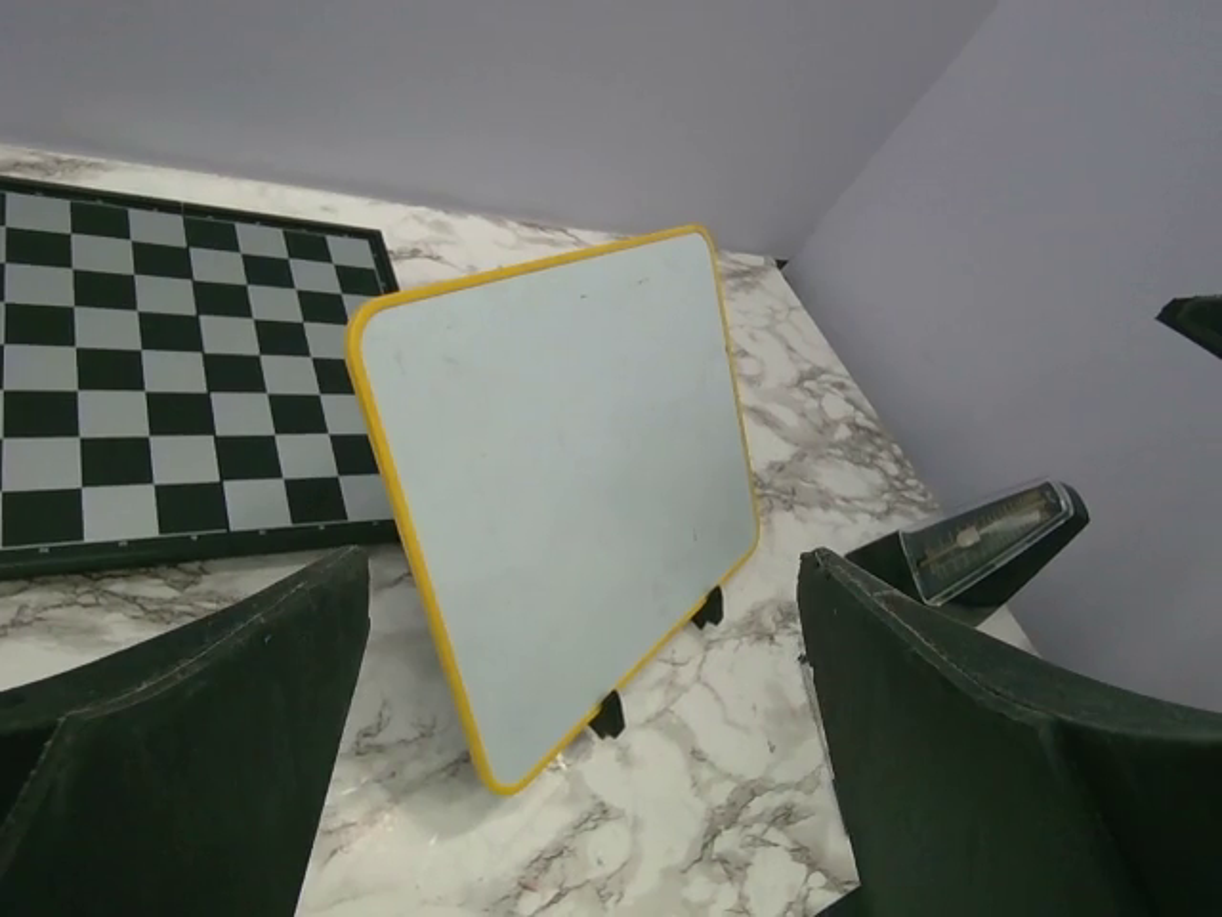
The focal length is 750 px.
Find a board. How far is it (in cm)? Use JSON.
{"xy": [548, 402], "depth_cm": 44.1}
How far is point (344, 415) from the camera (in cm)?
53.8
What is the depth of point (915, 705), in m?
0.091
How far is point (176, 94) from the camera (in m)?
0.591
